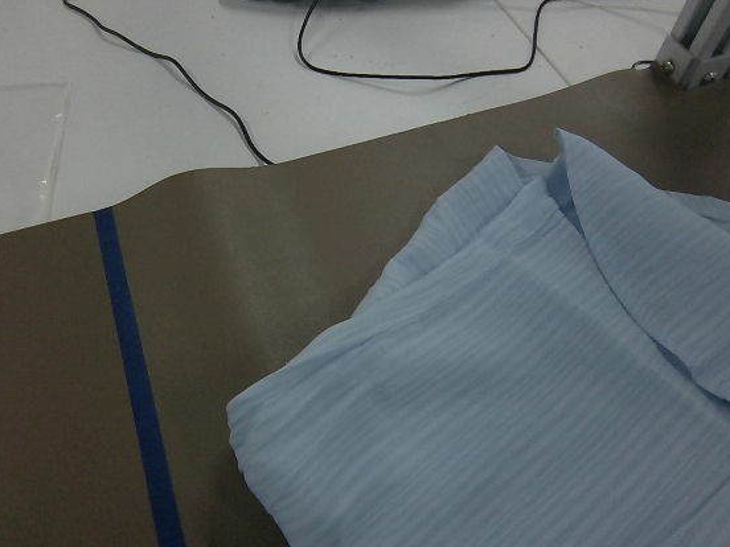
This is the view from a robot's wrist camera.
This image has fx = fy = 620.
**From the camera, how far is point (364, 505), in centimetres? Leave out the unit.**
25.3

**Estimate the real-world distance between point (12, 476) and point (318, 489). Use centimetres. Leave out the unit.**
12.9

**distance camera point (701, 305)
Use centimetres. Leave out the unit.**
31.2

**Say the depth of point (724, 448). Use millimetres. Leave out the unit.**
273

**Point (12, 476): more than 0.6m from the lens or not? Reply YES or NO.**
NO.

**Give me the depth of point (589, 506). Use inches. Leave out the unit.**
10.1

